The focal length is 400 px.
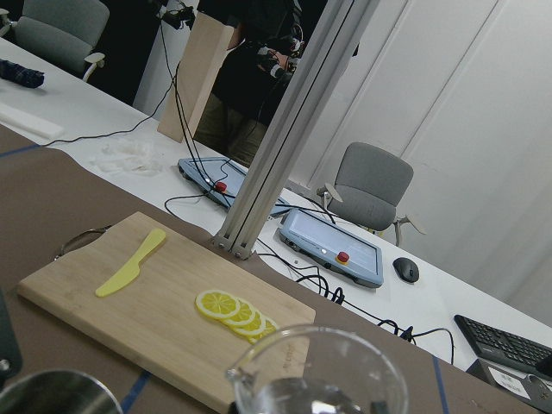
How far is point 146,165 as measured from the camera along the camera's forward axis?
1040 mm

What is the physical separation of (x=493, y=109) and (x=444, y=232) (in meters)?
0.812

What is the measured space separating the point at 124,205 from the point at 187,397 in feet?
1.184

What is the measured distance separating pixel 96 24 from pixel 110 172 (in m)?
1.774

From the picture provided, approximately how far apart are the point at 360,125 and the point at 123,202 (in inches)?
79.05

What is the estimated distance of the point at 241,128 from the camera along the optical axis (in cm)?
162.4

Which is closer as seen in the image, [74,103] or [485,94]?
[74,103]

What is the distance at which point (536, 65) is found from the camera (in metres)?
2.169

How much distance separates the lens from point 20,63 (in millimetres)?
1296

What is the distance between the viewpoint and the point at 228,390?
0.432m

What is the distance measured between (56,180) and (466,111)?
2.275 m

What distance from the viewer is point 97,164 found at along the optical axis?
96.0cm

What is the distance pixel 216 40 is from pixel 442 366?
1.034m

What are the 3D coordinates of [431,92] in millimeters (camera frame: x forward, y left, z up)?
(2318, -899, 657)

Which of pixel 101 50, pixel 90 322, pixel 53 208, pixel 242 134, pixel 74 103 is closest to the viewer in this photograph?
pixel 90 322

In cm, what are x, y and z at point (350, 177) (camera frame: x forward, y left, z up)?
(216.7, -40.0, 15.4)

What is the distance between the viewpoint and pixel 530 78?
7.213ft

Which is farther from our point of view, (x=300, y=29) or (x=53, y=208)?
(x=300, y=29)

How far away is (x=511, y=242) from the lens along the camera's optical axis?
2.515m

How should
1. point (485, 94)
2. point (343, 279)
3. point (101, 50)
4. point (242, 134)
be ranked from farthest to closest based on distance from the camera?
point (101, 50) → point (485, 94) → point (242, 134) → point (343, 279)

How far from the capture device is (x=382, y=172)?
2178 mm

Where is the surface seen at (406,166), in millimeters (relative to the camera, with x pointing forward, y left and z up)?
(2180, -708, 212)

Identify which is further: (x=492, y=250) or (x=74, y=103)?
(x=492, y=250)
